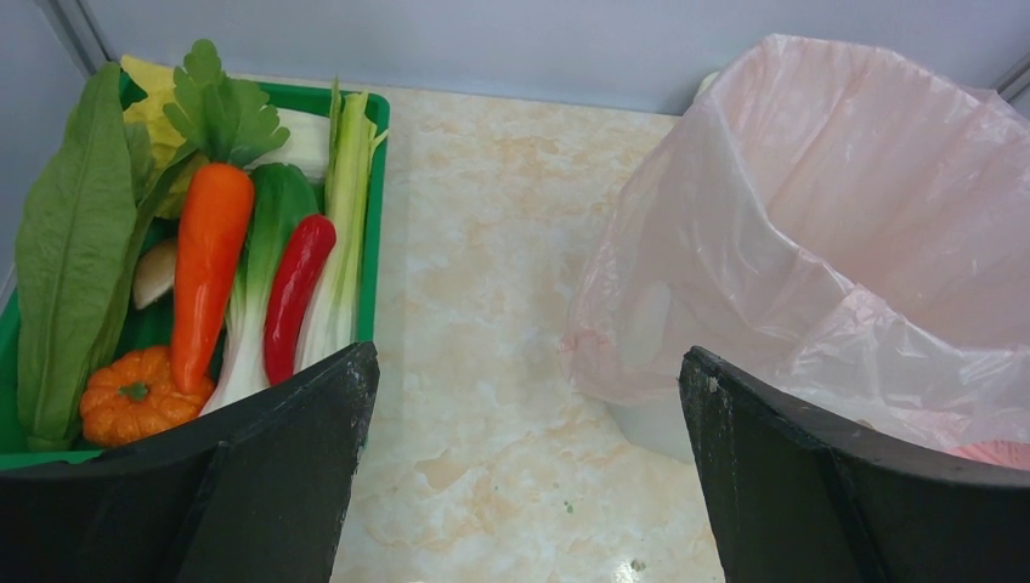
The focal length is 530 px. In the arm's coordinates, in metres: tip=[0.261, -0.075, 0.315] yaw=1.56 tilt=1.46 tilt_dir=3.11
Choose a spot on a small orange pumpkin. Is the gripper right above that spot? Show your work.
Small orange pumpkin: at (134, 403)
Spot straight below the gripper: (444, 534)
Error right in the image ≈ -0.215 m
Error up in the image ≈ 0.062 m
Image right, in the arm's axes = (cos(yaw), sin(yaw)) = (cos(1.56), sin(1.56)) = (0.011, 1.000)
Image up, in the arm's axes = (-sin(yaw), cos(yaw)) = (-1.000, 0.011)
Move = error right × image right + error up × image up = -0.215 × (0.011, 1.000) + 0.062 × (-1.000, 0.011) = (-0.064, -0.214) m
Target = tip + move = (0.261, -0.075) + (-0.064, -0.214) = (0.197, -0.289) m
Distance to move = √((-0.064)² + (-0.214)²) = 0.223 m
Lined up (within 0.02 m)? 0.223 ≥ 0.02, so no
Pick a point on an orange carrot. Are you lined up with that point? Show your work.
Orange carrot: at (220, 194)
Spot straight below the gripper: (444, 534)
Error right in the image ≈ -0.192 m
Error up in the image ≈ 0.207 m
Image right, in the arm's axes = (cos(yaw), sin(yaw)) = (cos(1.56), sin(1.56)) = (0.011, 1.000)
Image up, in the arm's axes = (-sin(yaw), cos(yaw)) = (-1.000, 0.011)
Move = error right × image right + error up × image up = -0.192 × (0.011, 1.000) + 0.207 × (-1.000, 0.011) = (-0.209, -0.190) m
Target = tip + move = (0.261, -0.075) + (-0.209, -0.190) = (0.052, -0.265) m
Distance to move = √((-0.209)² + (-0.190)²) = 0.282 m
Lined up (within 0.02 m)? 0.282 ≥ 0.02, so no
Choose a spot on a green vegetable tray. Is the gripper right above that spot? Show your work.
Green vegetable tray: at (148, 322)
Spot straight below the gripper: (444, 534)
Error right in the image ≈ -0.246 m
Error up in the image ≈ 0.138 m
Image right, in the arm's axes = (cos(yaw), sin(yaw)) = (cos(1.56), sin(1.56)) = (0.011, 1.000)
Image up, in the arm's axes = (-sin(yaw), cos(yaw)) = (-1.000, 0.011)
Move = error right × image right + error up × image up = -0.246 × (0.011, 1.000) + 0.138 × (-1.000, 0.011) = (-0.141, -0.244) m
Target = tip + move = (0.261, -0.075) + (-0.141, -0.244) = (0.120, -0.319) m
Distance to move = √((-0.141)² + (-0.244)²) = 0.282 m
Lined up (within 0.02 m)? 0.282 ≥ 0.02, so no
